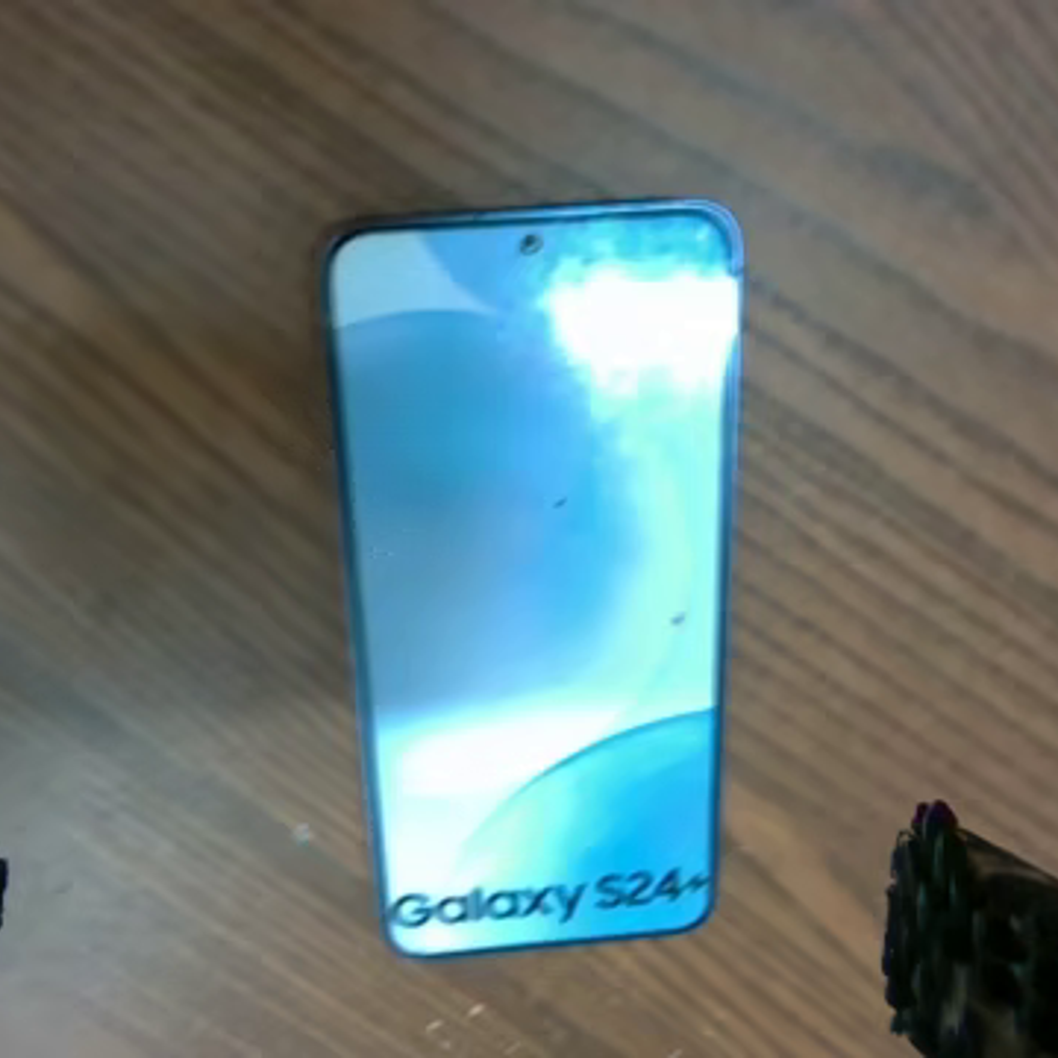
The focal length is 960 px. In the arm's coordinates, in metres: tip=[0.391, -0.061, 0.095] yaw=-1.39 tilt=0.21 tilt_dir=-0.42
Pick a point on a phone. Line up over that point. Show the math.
Phone: at (530, 327)
Where the gripper would land: (389, 568)
Offset right in the picture ~ 0.026 m
Offset up in the picture ~ 0.046 m
Picture right, in the arm's axes = (cos(yaw), sin(yaw)) = (cos(-1.39), sin(-1.39)) = (0.180, -0.984)
Picture up, in the arm's axes = (-sin(yaw), cos(yaw)) = (0.984, 0.180)
Move = offset right * picture right + offset up * picture up = 0.026 * (0.180, -0.984) + 0.046 * (0.984, 0.180) = (0.050, -0.017) m
New position = tip + move = (0.391, -0.061) + (0.050, -0.017) = (0.441, -0.078) m
Length of the move = sqrt(0.050**2 + (-0.017)**2) = 0.053 m
Lined up to begin with (within 0.02 m)? 0.053 >= 0.02, so no
